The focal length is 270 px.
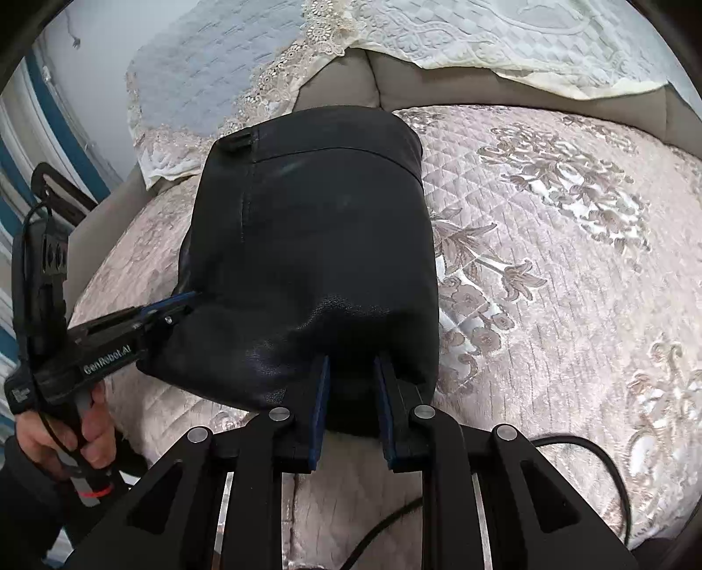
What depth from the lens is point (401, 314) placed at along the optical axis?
0.389 ft

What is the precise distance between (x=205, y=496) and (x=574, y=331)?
0.18 m

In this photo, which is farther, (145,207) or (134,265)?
(145,207)

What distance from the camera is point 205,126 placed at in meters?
0.47

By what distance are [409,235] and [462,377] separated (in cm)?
8.1

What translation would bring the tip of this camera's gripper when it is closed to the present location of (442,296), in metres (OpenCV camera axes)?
(0.058, -0.035, 0.032)

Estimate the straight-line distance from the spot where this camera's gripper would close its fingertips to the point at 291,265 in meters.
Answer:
0.06

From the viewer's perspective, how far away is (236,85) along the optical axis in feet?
1.33

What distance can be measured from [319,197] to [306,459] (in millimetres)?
133

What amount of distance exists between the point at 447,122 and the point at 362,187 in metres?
0.30

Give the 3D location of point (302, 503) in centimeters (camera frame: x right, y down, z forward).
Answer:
(-2.4, 11.1, 10.9)

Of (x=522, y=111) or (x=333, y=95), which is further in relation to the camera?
(x=333, y=95)

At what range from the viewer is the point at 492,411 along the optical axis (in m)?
0.11

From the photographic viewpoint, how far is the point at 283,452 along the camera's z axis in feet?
0.21

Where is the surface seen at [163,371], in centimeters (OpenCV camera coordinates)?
(-12.7, 5.4, 14.8)

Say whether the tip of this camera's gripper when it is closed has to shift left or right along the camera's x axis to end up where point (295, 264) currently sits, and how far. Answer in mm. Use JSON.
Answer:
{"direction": "left", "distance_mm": 28}

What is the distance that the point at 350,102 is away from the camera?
445 millimetres

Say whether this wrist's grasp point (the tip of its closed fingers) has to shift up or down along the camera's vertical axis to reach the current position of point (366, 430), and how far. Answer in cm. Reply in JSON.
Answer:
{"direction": "down", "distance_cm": 3.1}

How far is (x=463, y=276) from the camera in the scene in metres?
0.16

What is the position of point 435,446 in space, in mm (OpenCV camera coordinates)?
(23, 41, 61)

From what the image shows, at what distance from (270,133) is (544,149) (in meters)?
0.30

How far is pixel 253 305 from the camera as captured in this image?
0.14 metres

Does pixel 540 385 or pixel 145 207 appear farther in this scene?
pixel 145 207

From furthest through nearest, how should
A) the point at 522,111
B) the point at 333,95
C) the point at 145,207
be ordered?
1. the point at 145,207
2. the point at 333,95
3. the point at 522,111

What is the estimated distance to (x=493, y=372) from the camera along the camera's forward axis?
12.0 cm

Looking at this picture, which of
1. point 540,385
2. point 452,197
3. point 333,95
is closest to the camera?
point 540,385
